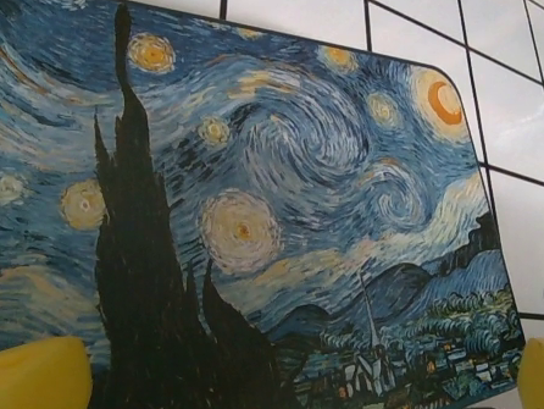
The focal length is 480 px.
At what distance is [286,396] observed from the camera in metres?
0.129

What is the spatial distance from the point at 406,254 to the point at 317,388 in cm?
5.5

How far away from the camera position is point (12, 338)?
10.9 centimetres

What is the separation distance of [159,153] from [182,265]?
0.032m

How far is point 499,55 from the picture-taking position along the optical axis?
14.92 inches

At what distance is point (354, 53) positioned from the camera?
6.97 inches

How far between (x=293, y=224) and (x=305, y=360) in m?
0.039

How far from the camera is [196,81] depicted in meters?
0.145

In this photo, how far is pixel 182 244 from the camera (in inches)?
5.12

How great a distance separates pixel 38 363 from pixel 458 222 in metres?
0.145

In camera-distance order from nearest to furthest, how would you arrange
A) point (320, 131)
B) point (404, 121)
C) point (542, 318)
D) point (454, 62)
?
point (320, 131)
point (404, 121)
point (542, 318)
point (454, 62)

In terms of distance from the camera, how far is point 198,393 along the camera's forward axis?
12.1 centimetres

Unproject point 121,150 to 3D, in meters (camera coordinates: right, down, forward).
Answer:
(-0.040, -0.014, 0.131)

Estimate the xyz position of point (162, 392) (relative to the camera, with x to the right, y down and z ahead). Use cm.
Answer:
(-2.6, 4.5, 11.8)

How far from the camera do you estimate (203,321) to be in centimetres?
12.6

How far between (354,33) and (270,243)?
20.3 centimetres

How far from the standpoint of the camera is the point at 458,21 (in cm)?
36.2

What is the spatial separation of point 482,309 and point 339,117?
0.086m

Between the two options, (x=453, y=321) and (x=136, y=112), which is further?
(x=453, y=321)

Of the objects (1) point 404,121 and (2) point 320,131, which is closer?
(2) point 320,131

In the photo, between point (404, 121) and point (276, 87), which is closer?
point (276, 87)

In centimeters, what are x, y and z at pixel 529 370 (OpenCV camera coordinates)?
(4.9, 3.2, 9.0)

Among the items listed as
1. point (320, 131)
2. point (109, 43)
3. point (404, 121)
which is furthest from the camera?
point (404, 121)
